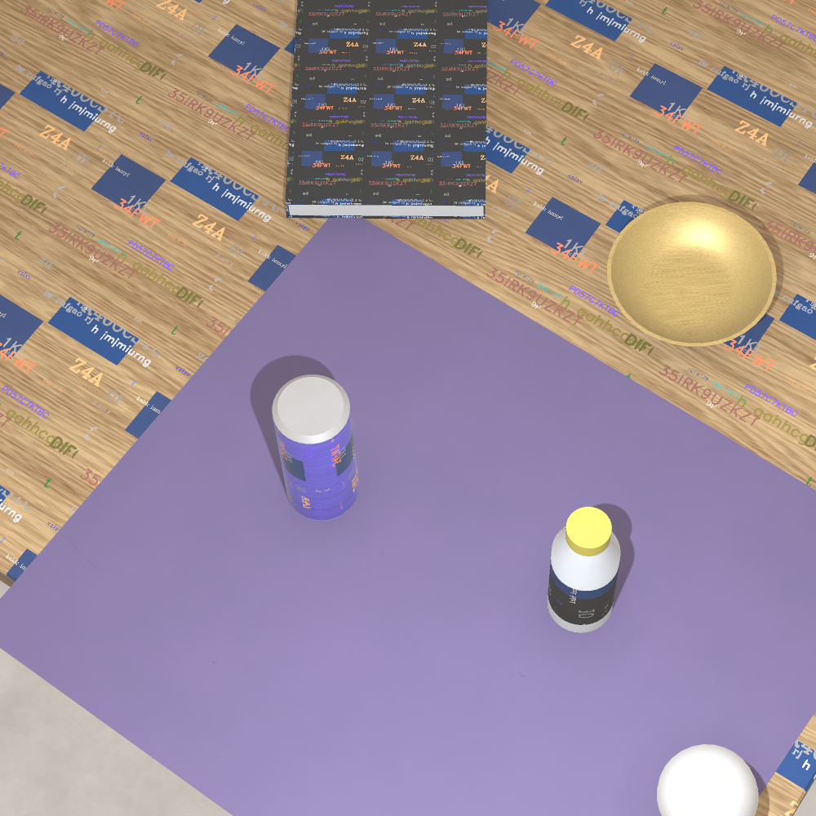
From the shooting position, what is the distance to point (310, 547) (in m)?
1.511

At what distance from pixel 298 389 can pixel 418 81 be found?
36.7 cm

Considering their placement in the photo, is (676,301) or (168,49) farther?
(168,49)

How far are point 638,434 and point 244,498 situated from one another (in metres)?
0.295

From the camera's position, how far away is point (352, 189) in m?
1.628

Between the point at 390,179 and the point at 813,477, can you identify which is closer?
the point at 813,477

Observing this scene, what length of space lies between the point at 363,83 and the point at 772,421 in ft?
1.403

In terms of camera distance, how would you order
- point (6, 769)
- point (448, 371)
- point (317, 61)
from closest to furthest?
1. point (448, 371)
2. point (317, 61)
3. point (6, 769)

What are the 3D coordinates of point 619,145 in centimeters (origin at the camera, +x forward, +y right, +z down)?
(166.4, 16.9, -20.9)

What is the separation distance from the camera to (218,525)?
1.521m

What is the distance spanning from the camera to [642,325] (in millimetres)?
1567

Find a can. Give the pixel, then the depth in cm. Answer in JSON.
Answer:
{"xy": [317, 446], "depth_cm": 140.9}

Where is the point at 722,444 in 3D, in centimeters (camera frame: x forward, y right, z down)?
(154.0, 23.2, 2.7)

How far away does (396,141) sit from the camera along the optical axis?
64.88 inches

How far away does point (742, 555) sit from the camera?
1498mm

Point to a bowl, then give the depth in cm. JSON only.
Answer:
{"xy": [691, 274], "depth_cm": 160.3}

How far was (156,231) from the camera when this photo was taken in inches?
64.55

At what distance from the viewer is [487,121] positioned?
1679 millimetres

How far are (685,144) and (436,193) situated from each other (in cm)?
20.7
